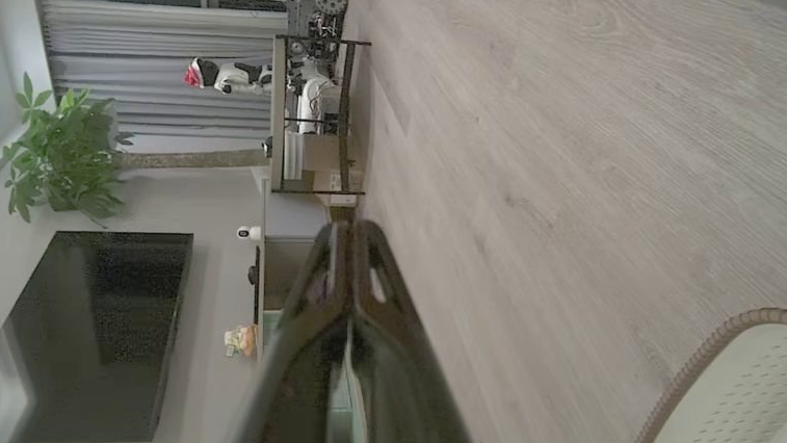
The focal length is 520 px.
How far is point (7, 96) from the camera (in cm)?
403.5
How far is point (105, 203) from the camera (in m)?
3.439
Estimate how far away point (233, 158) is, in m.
3.177
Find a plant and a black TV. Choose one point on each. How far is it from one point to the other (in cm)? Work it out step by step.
Plant: pixel (62, 162), depth: about 363.5 cm
Black TV: pixel (68, 386), depth: about 234.4 cm
Difference across the image: about 123.2 cm
Depth difference = 363.5 - 234.4 = 129.1 cm
Distance = sqrt(difference across the image^2 + depth difference^2) = sqrt(123.2^2 + 129.1^2) = 178.5 cm
